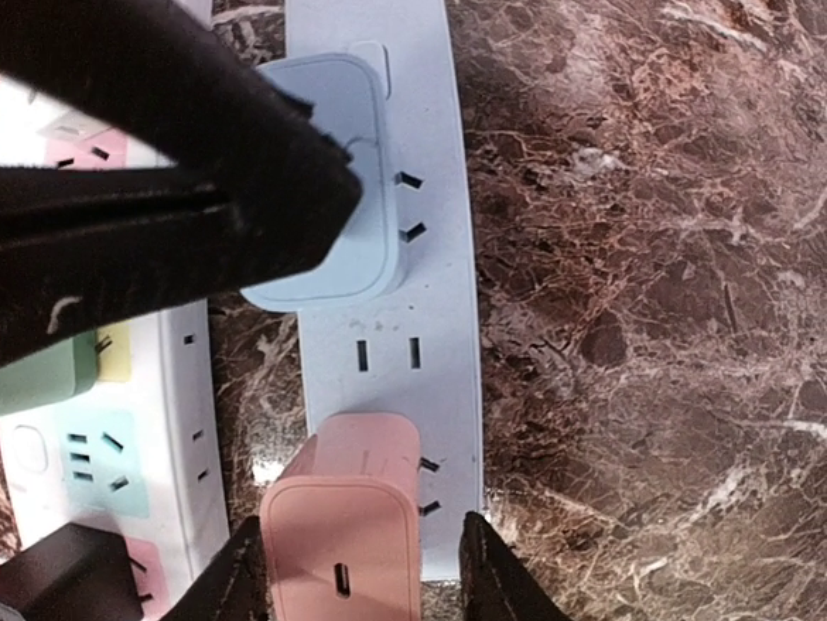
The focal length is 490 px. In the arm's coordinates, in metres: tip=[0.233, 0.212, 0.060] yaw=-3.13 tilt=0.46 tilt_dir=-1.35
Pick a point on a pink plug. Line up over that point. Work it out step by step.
Pink plug: pixel (342, 517)
Going straight down, the gripper lands at: (363, 538)
Gap right in the picture ≈ -0.002 m
Gap up in the picture ≈ 0.015 m
Picture right, in the arm's axes = (cos(yaw), sin(yaw)) = (cos(-3.13), sin(-3.13)) = (-1.000, -0.012)
Picture up, in the arm's axes = (-sin(yaw), cos(yaw)) = (0.012, -1.000)
Move = gap right * picture right + gap up * picture up = -0.002 * (-1.000, -0.012) + 0.015 * (0.012, -1.000) = (0.002, -0.015) m
New position = tip + move = (0.233, 0.212) + (0.002, -0.015) = (0.235, 0.197) m
Distance to move = sqrt(0.002^2 + (-0.015)^2) = 0.015 m
Lined up before moving (within 0.02 m)? 0.015 < 0.02, so yes
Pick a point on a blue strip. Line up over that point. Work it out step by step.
Blue strip: pixel (410, 355)
Going straight down, the gripper lands at: (363, 538)
Gap right in the picture ≈ 0.009 m
Gap up in the picture ≈ 0.037 m
Picture right, in the arm's axes = (cos(yaw), sin(yaw)) = (cos(-3.13), sin(-3.13)) = (-1.000, -0.012)
Picture up, in the arm's axes = (-sin(yaw), cos(yaw)) = (0.012, -1.000)
Move = gap right * picture right + gap up * picture up = 0.009 * (-1.000, -0.012) + 0.037 * (0.012, -1.000) = (-0.009, -0.037) m
New position = tip + move = (0.233, 0.212) + (-0.009, -0.037) = (0.224, 0.175) m
Distance to move = sqrt((-0.009)^2 + (-0.037)^2) = 0.038 m
Lined up before moving (within 0.02 m)? 0.038 >= 0.02, so no
